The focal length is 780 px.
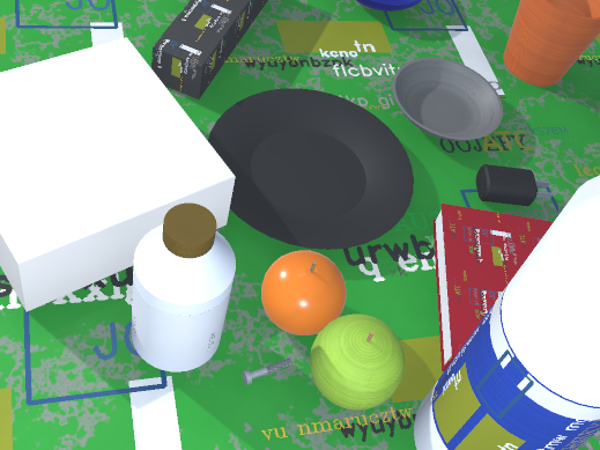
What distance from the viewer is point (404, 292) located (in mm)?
599

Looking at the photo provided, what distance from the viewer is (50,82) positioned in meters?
0.579

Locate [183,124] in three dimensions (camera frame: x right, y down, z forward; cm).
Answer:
(-8.6, -7.4, 57.9)

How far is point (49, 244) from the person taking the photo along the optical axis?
49.6 cm

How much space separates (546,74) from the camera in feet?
2.515

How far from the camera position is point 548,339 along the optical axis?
0.371 m

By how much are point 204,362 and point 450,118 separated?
0.339m

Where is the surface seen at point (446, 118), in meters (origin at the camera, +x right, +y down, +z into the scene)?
(0.136, -0.098, 0.721)

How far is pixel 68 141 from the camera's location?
1.802 feet

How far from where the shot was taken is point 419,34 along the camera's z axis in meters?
0.796

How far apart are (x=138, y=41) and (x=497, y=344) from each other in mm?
453

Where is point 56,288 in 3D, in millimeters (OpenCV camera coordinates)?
(-164, 43, 530)

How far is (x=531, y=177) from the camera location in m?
0.667

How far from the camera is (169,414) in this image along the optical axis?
1.661ft

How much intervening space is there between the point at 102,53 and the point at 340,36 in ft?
0.844

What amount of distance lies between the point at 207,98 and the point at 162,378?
0.268 m
